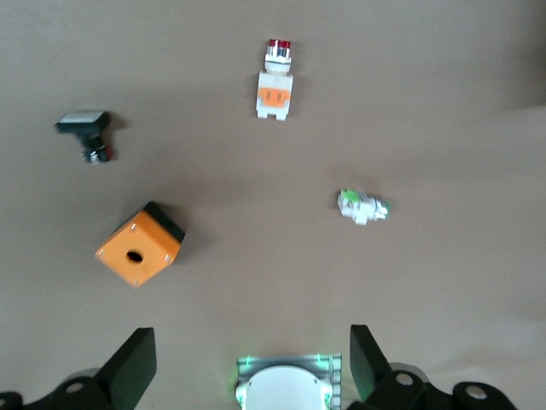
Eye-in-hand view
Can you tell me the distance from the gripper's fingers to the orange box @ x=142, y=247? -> 29.8 cm
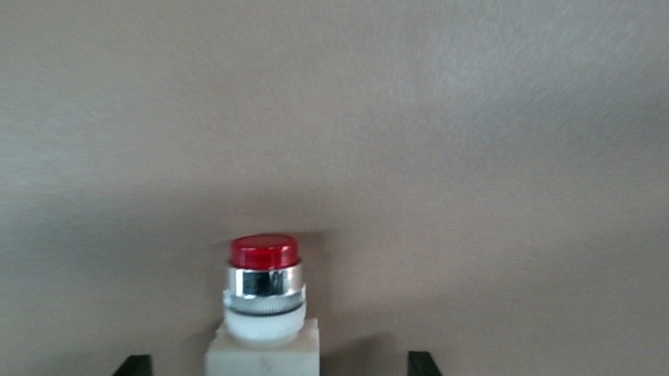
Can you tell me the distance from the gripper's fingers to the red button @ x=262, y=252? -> 5.0 cm
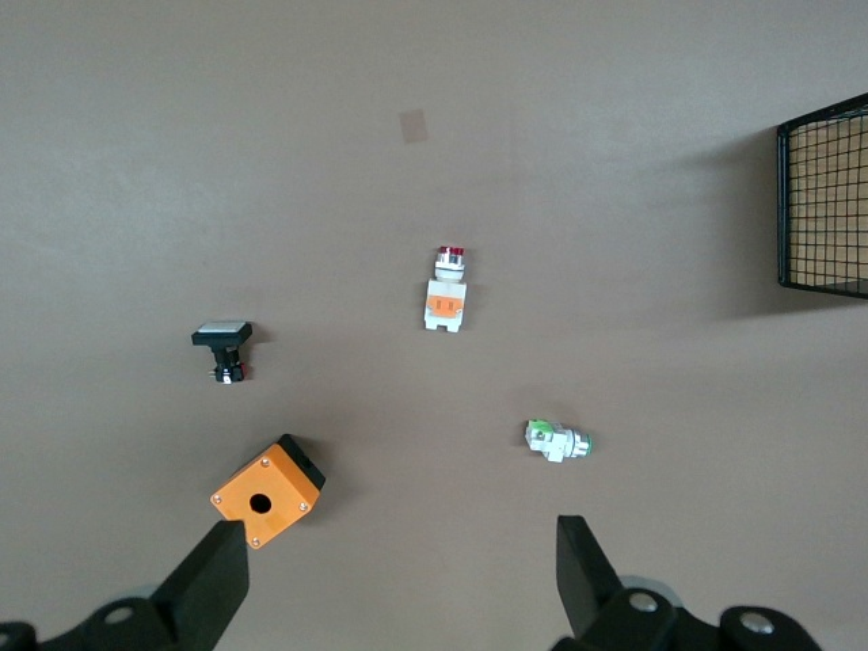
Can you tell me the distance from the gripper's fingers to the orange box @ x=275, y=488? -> 39.0 cm
